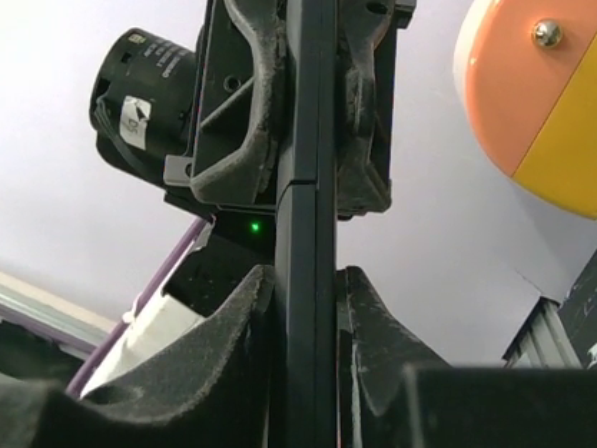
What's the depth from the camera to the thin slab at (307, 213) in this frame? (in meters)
0.129 m
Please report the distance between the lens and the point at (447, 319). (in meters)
0.761 m
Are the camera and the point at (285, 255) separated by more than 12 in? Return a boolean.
false
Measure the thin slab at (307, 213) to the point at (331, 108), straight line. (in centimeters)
2.7 cm
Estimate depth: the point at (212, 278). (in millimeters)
335 mm
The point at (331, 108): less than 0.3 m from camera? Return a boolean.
true
